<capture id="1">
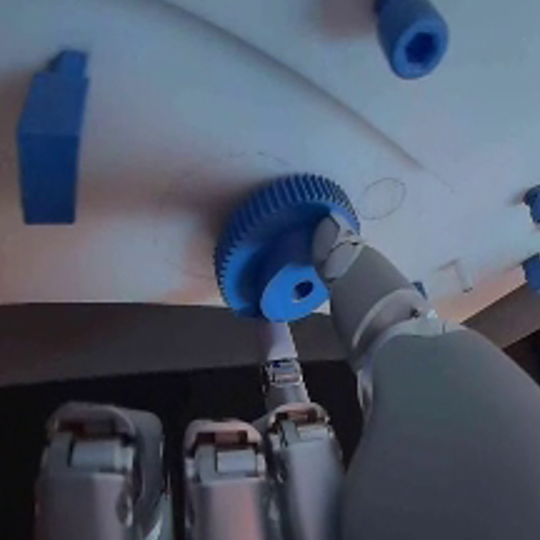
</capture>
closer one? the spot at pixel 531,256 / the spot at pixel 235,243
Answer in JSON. {"estimate": "spot at pixel 235,243"}
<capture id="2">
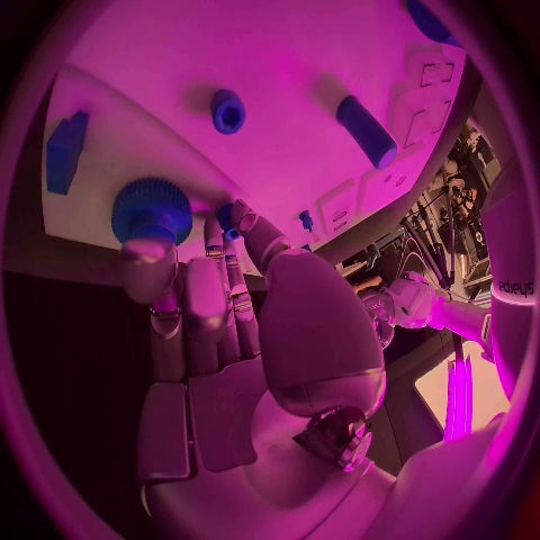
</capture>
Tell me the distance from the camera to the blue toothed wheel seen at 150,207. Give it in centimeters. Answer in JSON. {"estimate_cm": 7.3}
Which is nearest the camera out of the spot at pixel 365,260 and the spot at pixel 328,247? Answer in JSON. {"estimate": "spot at pixel 328,247"}
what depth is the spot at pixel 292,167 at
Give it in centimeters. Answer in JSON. {"estimate_cm": 10.2}
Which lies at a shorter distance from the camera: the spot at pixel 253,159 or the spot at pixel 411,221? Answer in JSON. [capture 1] {"estimate": "spot at pixel 253,159"}
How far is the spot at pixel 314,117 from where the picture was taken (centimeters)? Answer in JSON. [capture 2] {"estimate_cm": 6.8}
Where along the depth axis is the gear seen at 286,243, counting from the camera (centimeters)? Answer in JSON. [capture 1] {"estimate_cm": 12.4}
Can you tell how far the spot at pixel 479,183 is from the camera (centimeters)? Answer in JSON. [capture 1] {"estimate_cm": 14.0}
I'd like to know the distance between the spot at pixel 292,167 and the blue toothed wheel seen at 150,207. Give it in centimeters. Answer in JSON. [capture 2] {"estimate_cm": 9.9}
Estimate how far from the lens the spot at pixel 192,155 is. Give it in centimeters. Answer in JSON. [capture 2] {"estimate_cm": 7.3}
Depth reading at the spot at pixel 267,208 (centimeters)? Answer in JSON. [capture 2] {"estimate_cm": 13.9}
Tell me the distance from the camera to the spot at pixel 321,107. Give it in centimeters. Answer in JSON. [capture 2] {"estimate_cm": 6.2}
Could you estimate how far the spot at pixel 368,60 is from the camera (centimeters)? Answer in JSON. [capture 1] {"estimate_cm": 7.7}
